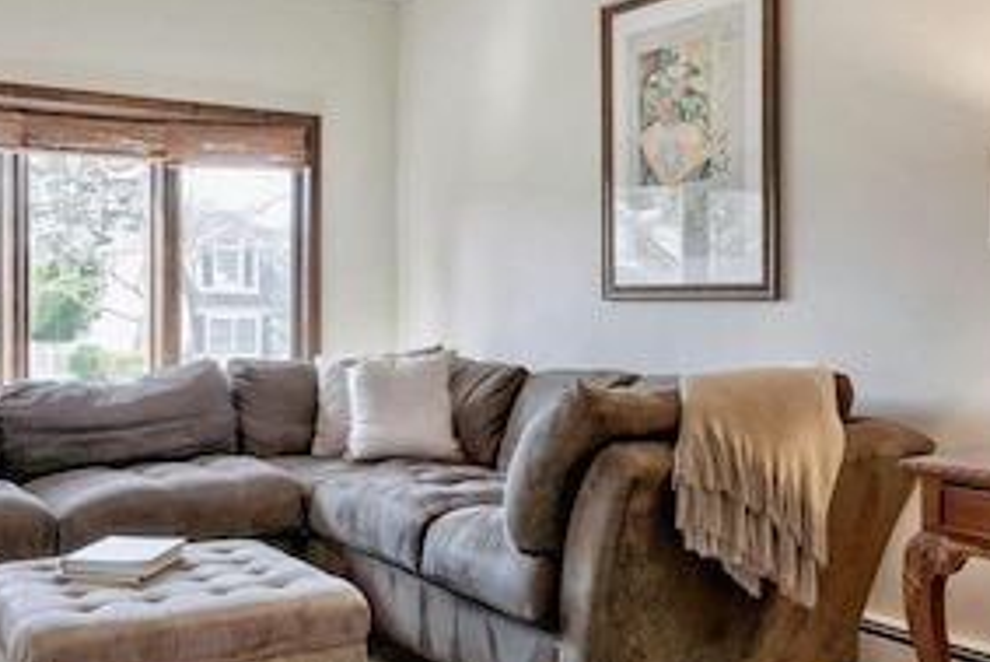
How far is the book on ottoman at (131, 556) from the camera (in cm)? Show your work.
Edges: (60, 559), (180, 559)
Actual span ≈ 29.2 cm
Span in the image = 180 − 60 = 120 px
Focal length ≈ 1150 px
Distance from the camera = focal length × actual span ÷ span in the image = 1150 × 29.2 ÷ 120 = 279.8 cm
